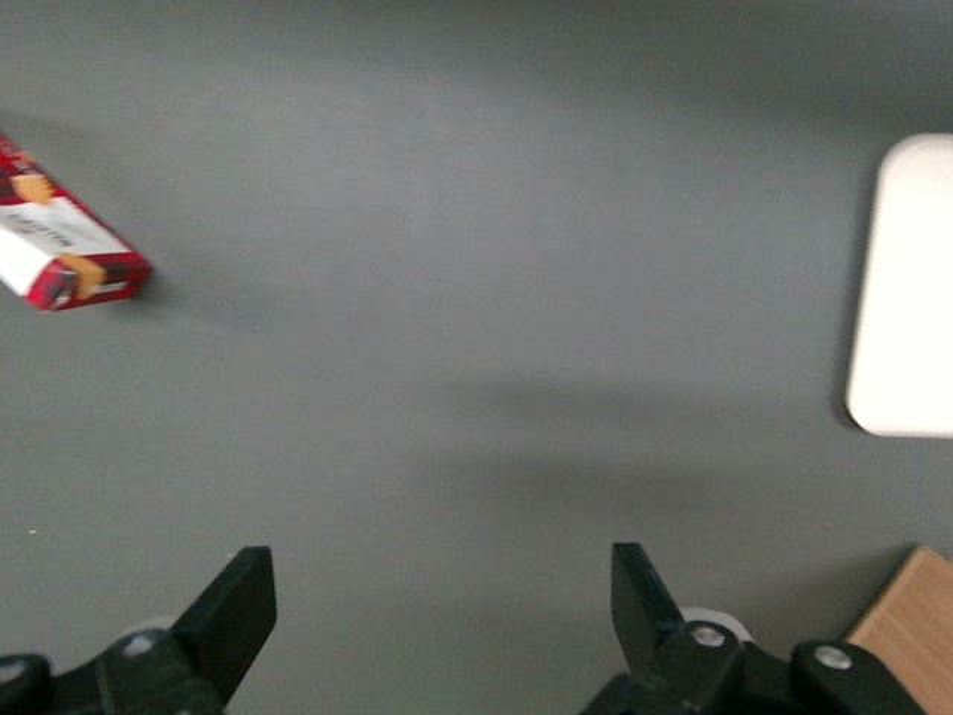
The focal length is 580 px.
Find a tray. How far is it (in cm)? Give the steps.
Pixel: (909, 291)
Edge pixels: (898, 143), (898, 435)
Apparent size = 435 − 143 = 292 px
Real size ≈ 26.5 cm
Depth = focal length × real size / apparent size = 580 × 26.5 / 292 = 52.6 cm
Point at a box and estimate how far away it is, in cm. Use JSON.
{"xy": [63, 256], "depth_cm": 44.6}
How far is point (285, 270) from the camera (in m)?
0.53
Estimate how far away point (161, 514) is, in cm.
57.9
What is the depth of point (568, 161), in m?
0.51
